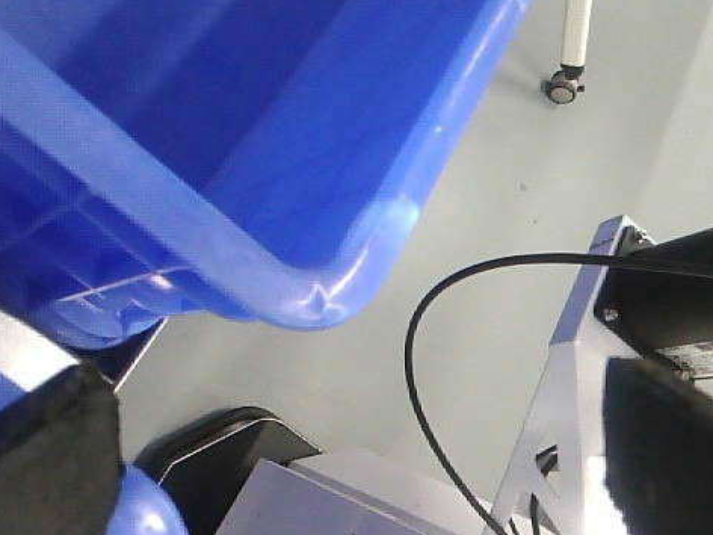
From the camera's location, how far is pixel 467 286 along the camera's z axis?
1436mm

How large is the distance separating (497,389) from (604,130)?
2.350 feet

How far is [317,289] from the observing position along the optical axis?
181 millimetres

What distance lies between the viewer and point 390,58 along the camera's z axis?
0.28 m

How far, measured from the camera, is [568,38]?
1.52m

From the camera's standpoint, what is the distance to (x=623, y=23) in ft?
6.15

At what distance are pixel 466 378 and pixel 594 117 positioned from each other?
2.460 feet

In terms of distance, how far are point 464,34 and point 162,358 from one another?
0.95 m

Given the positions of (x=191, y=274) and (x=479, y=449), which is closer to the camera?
(x=191, y=274)

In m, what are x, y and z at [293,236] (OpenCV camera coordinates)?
(-0.019, -0.009, 0.223)

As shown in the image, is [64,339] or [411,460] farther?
[411,460]

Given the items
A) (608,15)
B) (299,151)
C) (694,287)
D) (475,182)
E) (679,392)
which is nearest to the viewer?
(679,392)

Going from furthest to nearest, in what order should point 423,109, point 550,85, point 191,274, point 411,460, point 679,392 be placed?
point 550,85 > point 411,460 > point 423,109 > point 191,274 > point 679,392

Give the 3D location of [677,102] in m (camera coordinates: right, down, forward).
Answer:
(0.830, -0.428, 1.913)

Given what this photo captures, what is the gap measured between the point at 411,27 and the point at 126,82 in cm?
13.3

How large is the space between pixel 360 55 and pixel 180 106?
89mm

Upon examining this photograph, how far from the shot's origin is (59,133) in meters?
0.15

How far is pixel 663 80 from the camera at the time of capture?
190.7cm

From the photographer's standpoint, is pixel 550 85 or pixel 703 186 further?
pixel 703 186

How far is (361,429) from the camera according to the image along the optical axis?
1.26 meters

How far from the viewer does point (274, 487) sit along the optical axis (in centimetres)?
89.3

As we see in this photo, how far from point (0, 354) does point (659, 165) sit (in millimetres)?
1800

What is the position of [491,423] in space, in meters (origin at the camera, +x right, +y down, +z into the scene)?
(0.254, 0.293, 1.407)
